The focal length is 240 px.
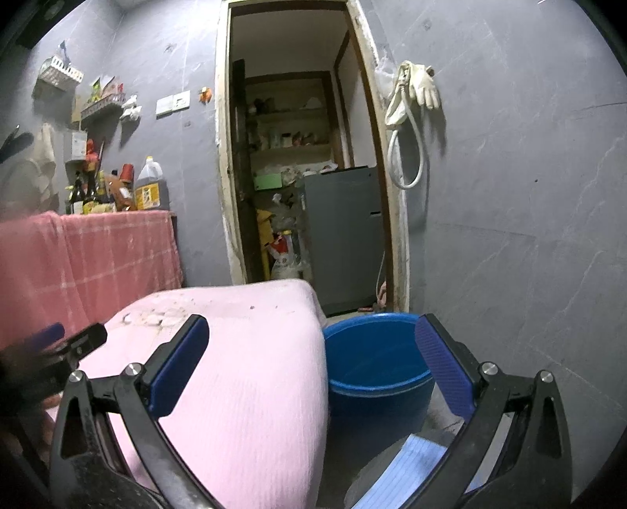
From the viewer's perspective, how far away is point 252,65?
172.0 centimetres

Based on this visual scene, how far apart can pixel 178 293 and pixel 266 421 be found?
1.533ft

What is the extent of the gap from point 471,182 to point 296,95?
200.5cm

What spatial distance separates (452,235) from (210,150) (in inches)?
39.41

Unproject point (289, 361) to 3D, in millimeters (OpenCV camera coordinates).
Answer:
(-25, 139, 274)

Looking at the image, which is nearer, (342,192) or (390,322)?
(390,322)

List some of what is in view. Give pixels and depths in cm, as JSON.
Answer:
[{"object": "blue bucket", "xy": [372, 360], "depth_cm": 51.8}]

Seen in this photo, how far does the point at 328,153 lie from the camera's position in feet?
7.039

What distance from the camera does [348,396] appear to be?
28.9 cm

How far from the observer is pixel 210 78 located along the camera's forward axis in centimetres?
80.2

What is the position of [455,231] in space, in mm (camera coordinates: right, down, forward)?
(534, -62, 764)

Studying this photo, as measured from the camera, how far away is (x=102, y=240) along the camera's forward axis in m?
0.412

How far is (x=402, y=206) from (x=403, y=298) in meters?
0.422

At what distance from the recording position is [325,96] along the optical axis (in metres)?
2.000

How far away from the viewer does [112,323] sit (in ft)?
1.179

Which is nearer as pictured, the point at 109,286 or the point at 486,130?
the point at 109,286

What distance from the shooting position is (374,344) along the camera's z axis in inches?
20.27

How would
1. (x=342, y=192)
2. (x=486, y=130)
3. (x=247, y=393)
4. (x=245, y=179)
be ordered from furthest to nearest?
1. (x=245, y=179)
2. (x=342, y=192)
3. (x=486, y=130)
4. (x=247, y=393)
